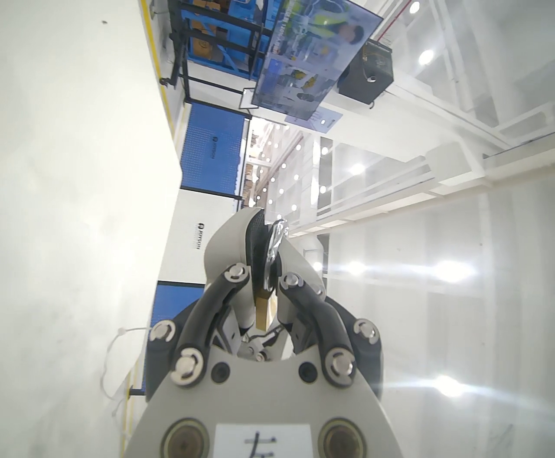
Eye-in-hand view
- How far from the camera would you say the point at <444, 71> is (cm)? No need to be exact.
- About 577 centimeters.
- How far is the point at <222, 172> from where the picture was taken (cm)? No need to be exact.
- Close to 330 centimeters.
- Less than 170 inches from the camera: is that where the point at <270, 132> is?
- No
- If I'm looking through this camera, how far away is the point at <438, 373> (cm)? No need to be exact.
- Depth: 536 centimeters.
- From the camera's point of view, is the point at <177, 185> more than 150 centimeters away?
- No
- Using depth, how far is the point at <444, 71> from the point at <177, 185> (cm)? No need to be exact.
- About 891 centimeters apart.
